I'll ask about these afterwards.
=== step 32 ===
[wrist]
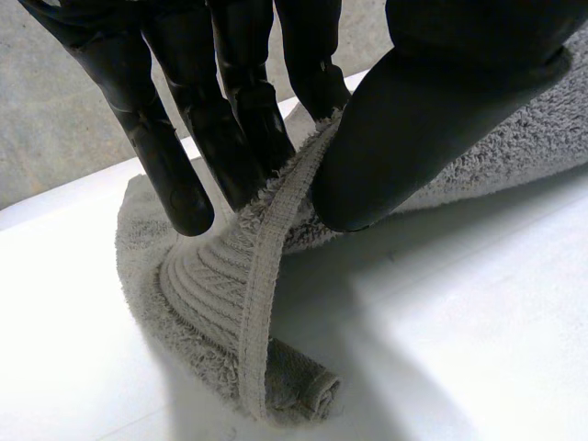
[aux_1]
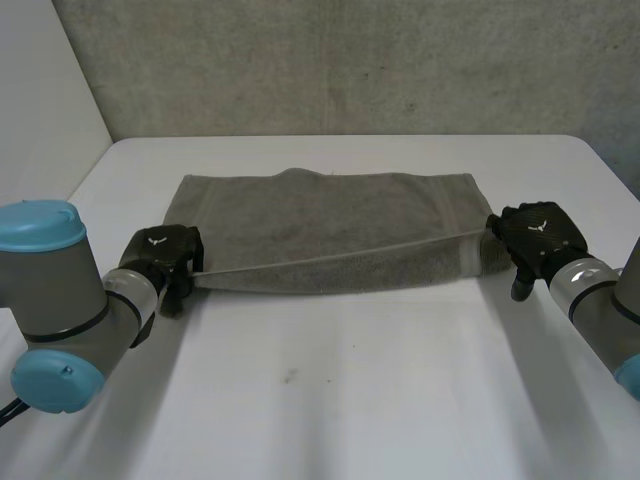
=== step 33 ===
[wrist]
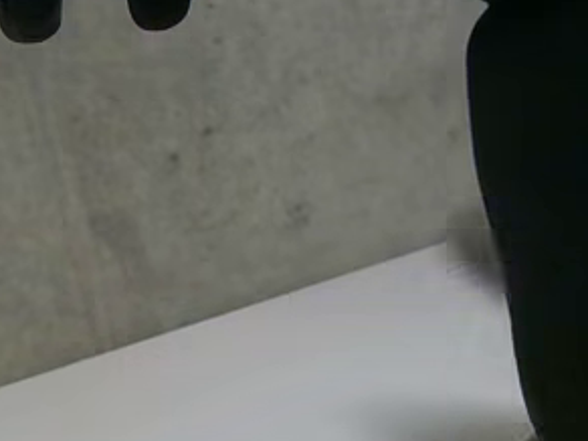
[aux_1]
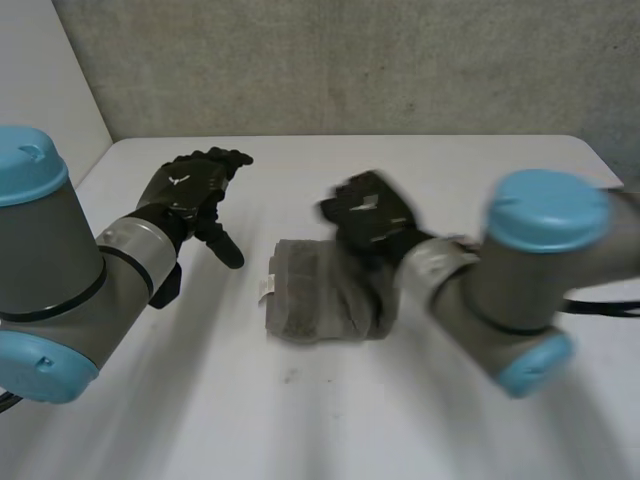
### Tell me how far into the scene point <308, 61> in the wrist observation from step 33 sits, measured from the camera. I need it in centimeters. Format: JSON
{"answer_cm": 76.6}

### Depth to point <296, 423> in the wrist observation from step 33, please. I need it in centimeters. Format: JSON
{"answer_cm": 49.5}

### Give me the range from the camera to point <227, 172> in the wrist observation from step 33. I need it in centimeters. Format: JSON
{"answer_cm": 73.5}

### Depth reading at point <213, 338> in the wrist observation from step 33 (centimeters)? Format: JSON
{"answer_cm": 68.0}

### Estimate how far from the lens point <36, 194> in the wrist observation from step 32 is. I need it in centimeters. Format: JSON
{"answer_cm": 58.4}

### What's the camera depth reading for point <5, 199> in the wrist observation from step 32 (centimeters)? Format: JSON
{"answer_cm": 57.3}

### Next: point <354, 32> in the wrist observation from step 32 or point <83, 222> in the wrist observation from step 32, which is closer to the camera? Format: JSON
{"answer": "point <83, 222> in the wrist observation from step 32"}

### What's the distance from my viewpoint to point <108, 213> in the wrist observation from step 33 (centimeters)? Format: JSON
{"answer_cm": 68.1}

